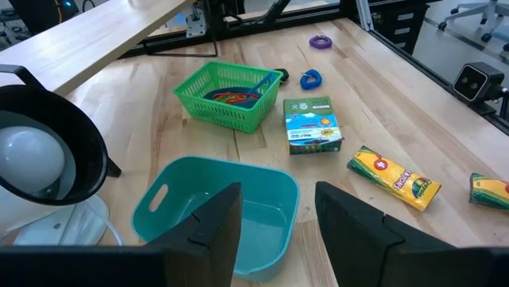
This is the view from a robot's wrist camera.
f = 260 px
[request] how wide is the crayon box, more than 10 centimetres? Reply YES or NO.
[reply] NO.
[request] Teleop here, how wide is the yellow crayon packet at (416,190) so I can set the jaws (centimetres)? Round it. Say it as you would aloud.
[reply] Three centimetres.
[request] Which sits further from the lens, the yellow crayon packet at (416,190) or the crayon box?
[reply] The crayon box.
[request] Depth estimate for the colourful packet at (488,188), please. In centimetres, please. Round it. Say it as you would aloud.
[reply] Twenty-seven centimetres.
